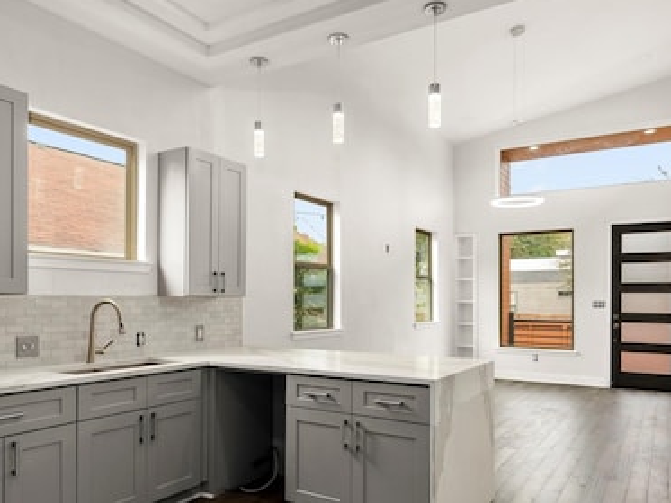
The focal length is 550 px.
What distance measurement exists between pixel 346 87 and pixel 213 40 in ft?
8.15

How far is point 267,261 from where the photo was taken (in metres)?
5.02

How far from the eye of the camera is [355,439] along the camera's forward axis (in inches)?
113

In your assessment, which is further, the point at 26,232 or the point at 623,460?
the point at 623,460

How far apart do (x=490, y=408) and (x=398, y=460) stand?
0.81 meters

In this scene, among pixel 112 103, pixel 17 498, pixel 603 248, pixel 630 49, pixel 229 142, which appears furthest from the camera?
pixel 603 248

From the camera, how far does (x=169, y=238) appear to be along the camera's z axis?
393 centimetres

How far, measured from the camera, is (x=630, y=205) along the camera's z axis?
753 centimetres

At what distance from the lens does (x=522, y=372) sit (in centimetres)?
820

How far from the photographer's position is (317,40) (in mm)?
3822

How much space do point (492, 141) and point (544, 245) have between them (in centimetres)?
182

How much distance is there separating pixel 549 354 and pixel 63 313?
6.81 m

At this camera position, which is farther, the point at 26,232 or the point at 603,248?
the point at 603,248

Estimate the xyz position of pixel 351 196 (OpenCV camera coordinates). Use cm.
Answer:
(19, -61, 630)

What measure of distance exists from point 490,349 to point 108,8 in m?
6.99

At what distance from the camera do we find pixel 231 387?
142 inches

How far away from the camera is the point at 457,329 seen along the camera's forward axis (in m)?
8.79

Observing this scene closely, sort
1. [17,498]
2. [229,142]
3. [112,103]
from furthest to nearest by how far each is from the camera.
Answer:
1. [229,142]
2. [112,103]
3. [17,498]

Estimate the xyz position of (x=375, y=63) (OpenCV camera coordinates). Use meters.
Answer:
(0.41, -1.93, 5.80)

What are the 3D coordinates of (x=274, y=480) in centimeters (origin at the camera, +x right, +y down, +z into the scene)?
(-42, 159, 370)

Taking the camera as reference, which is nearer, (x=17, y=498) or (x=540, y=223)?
(x=17, y=498)

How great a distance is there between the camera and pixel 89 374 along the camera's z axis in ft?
9.45

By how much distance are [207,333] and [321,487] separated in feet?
5.75
